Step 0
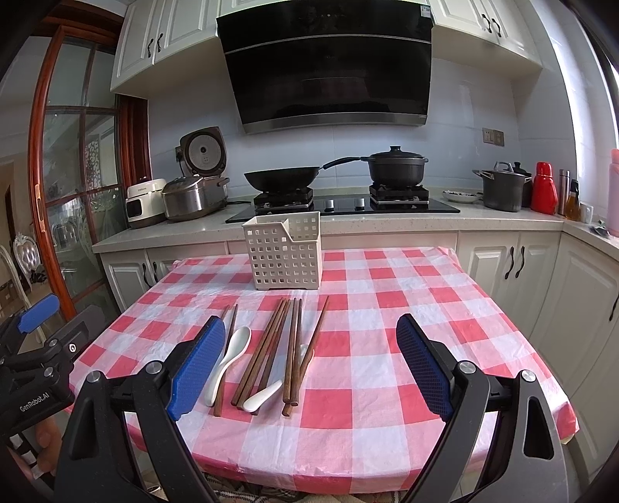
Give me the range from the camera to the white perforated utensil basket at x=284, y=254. About 472 mm.
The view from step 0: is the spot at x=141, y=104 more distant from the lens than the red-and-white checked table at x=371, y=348 Yes.
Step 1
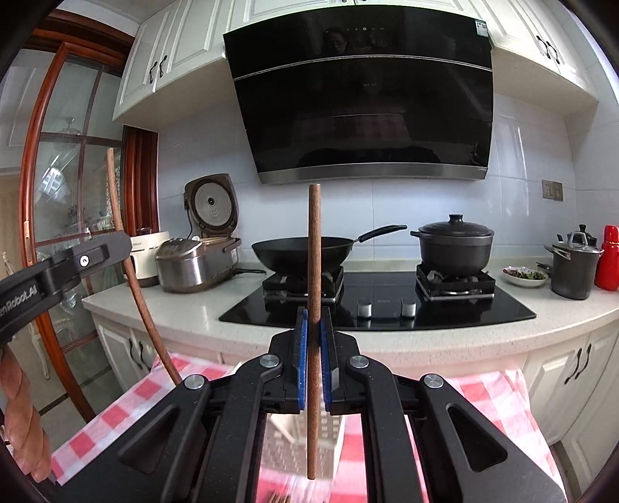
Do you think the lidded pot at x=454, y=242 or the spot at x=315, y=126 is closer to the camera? The lidded pot at x=454, y=242.
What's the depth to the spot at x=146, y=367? About 614 mm.
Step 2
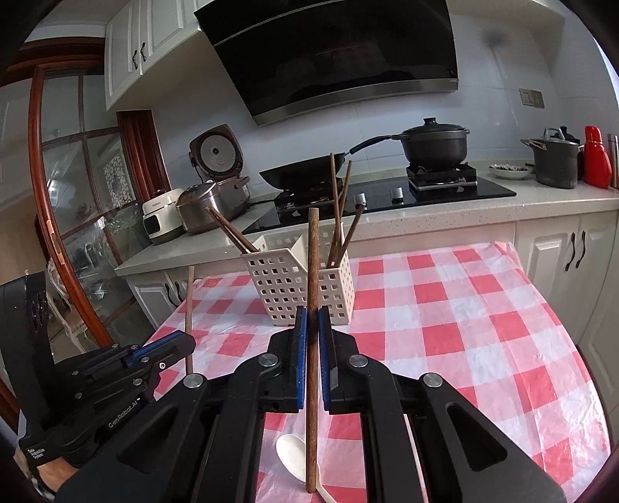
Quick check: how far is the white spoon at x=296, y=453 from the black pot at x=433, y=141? About 760 mm.
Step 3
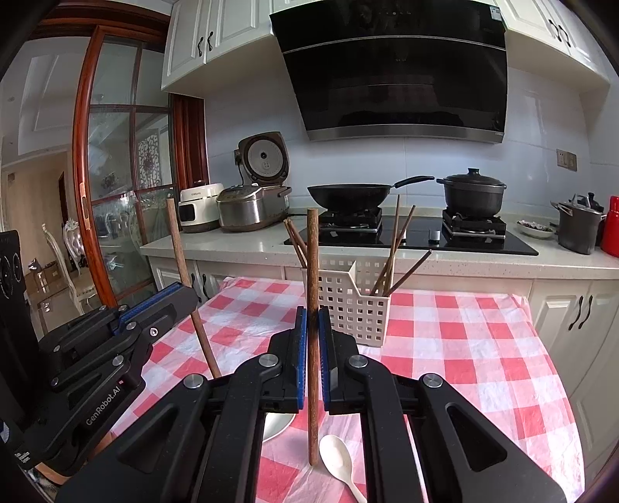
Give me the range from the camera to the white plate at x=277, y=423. About 263 mm.
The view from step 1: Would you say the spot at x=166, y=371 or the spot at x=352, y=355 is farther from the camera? The spot at x=166, y=371.
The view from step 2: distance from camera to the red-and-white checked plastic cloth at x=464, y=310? About 317 mm.
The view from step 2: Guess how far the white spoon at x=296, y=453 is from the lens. About 193 mm.
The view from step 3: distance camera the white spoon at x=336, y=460 About 204 mm.
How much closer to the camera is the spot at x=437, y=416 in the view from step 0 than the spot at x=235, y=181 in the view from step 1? 843 mm.
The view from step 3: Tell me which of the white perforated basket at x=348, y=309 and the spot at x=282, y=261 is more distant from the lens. The spot at x=282, y=261.
